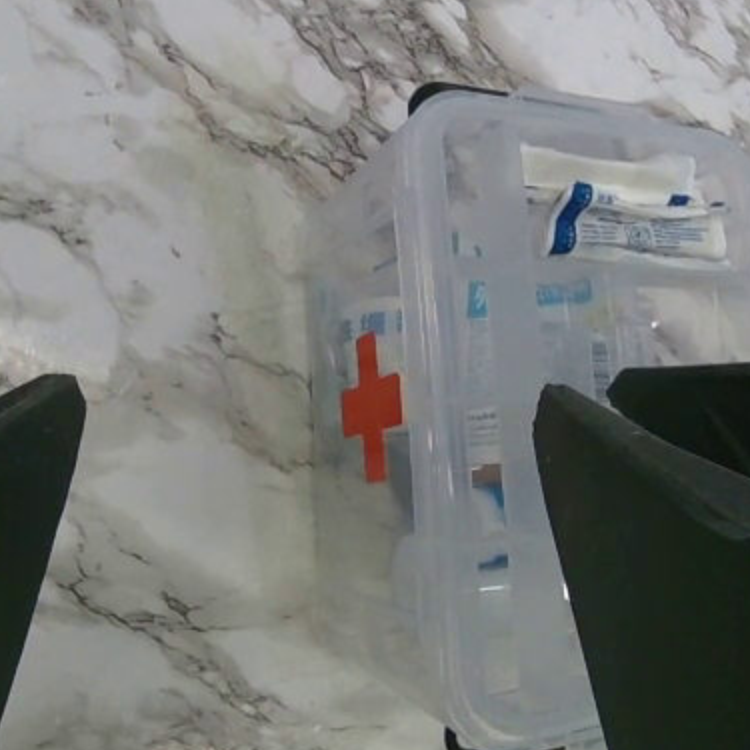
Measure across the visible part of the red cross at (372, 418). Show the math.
Actual size ≈ 5.6 cm
Endpoints: (372, 335), (372, 483)
Size in the image = 483 − 335 = 148 px
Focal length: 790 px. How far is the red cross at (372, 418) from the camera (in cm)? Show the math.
Depth = focal length × actual size ÷ size in the image = 790 × 5.6 ÷ 148 = 29.9 cm
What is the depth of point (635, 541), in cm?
10.0
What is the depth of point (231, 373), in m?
0.349
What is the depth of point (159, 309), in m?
0.342
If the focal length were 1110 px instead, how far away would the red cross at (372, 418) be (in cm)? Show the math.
Depth = focal length × actual size ÷ size in the image = 1110 × 5.6 ÷ 148 = 42.0 cm
